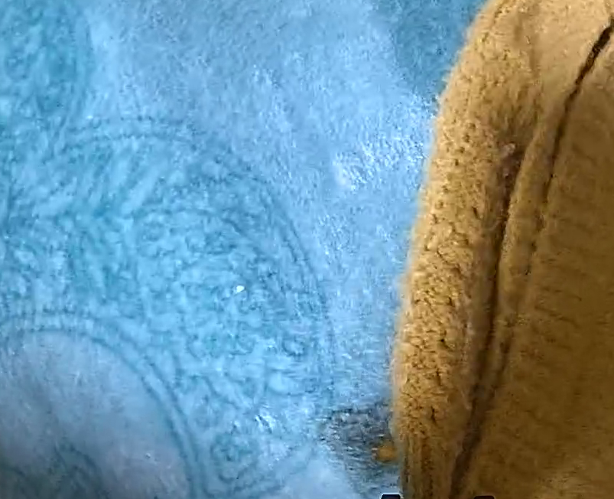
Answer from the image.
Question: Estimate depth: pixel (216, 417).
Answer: 117 millimetres

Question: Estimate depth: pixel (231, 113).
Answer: 130 millimetres

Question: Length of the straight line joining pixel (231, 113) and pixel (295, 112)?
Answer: 19 millimetres

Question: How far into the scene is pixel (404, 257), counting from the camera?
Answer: 141 millimetres

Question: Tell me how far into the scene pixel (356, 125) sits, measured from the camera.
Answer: 141 millimetres

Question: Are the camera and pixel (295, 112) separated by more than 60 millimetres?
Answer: Yep

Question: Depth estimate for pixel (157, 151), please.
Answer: 122 millimetres

